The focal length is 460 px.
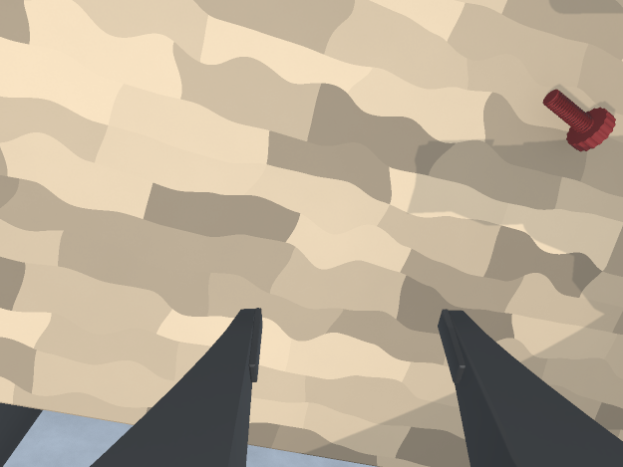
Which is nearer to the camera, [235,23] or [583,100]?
[235,23]

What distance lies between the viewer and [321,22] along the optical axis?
0.619ft

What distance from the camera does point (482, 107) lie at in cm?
20.6

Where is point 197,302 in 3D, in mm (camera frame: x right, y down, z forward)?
(-51, 31, 208)

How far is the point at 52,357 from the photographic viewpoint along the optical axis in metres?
0.204

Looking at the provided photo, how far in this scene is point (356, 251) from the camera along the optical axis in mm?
213

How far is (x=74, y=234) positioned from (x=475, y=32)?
190 millimetres

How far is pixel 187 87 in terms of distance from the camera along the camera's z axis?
18.7cm

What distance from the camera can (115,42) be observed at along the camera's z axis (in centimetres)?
18.0

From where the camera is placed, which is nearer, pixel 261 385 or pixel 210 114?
pixel 210 114

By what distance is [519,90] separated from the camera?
0.677 ft

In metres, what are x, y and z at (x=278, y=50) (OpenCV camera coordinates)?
(-0.013, -0.074, 0.189)

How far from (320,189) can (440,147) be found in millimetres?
57

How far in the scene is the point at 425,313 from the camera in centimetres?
22.5

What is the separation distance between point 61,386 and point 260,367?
0.292 feet

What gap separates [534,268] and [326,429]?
0.130m

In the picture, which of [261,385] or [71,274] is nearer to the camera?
[71,274]
